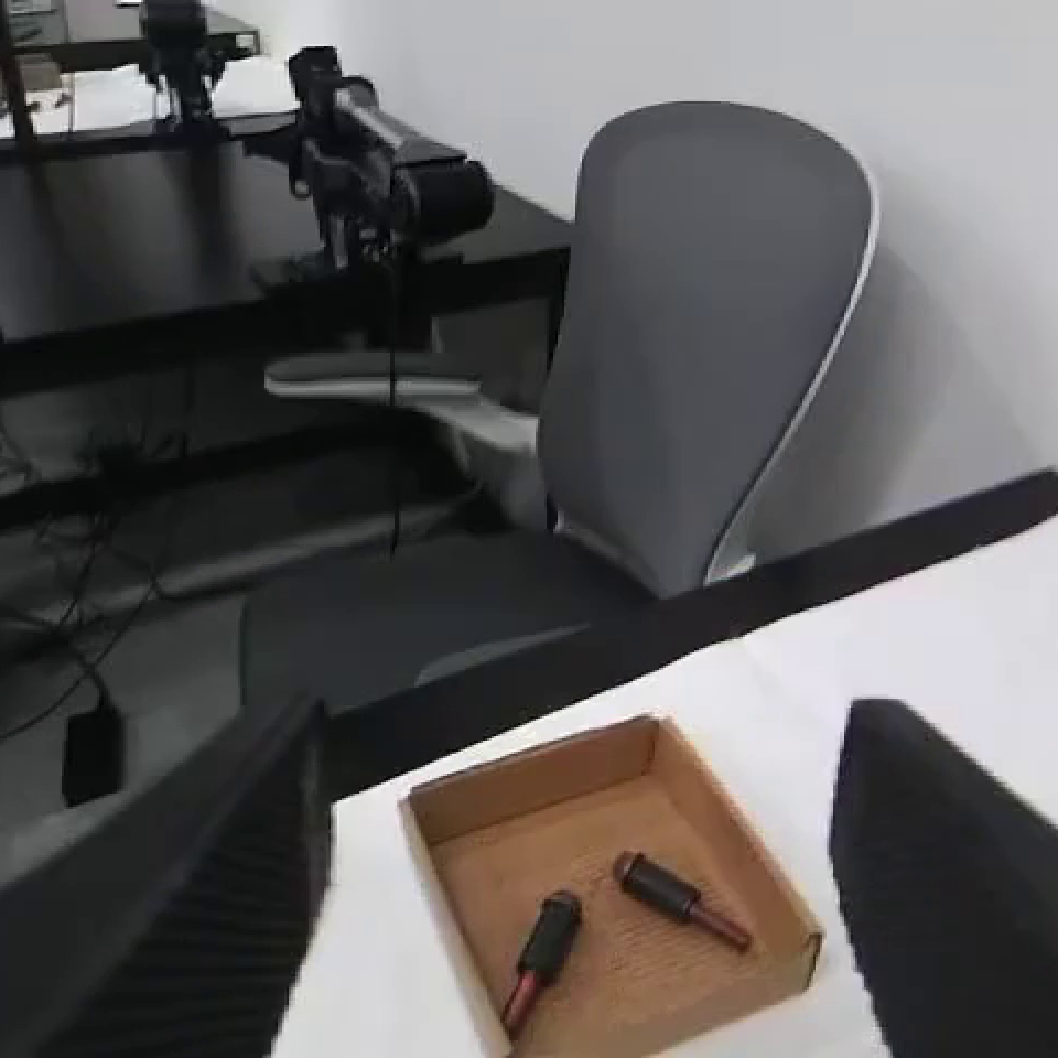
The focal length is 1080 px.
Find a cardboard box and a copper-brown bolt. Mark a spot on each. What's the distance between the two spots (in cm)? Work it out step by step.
Cardboard box: at (510, 832), depth: about 57.4 cm
Copper-brown bolt: at (655, 887), depth: about 52.8 cm
Difference in the image plane: about 7.4 cm
Depth difference = 57.4 - 52.8 = 4.6 cm
Straight-line distance = sqrt(difference in the image plane^2 + depth difference^2) = sqrt(7.4^2 + 4.6^2) = 8.7 cm
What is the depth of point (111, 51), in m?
2.461
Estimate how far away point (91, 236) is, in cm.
144.4
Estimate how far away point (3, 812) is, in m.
1.471
